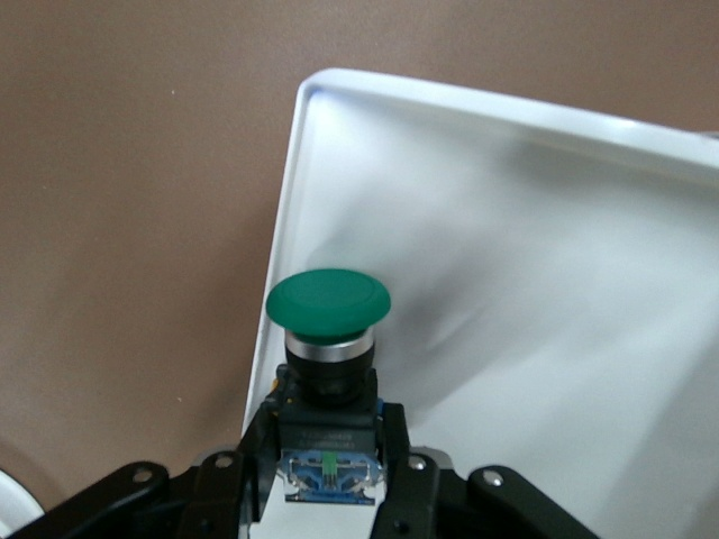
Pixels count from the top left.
1. What's the z-distance of the button seen at <329, 303> from the camera? Report lengths in centimetres. A rough figure will do.
14 cm
2. Depth estimate for the white drawer tray seen at <506, 225>, please. Report lengths in centimetres. A rough figure will do.
18 cm
3. Please tell me the depth of the surface at <335, 411> as seen from the camera. Report lengths in centimetres. A rough figure will do.
14 cm
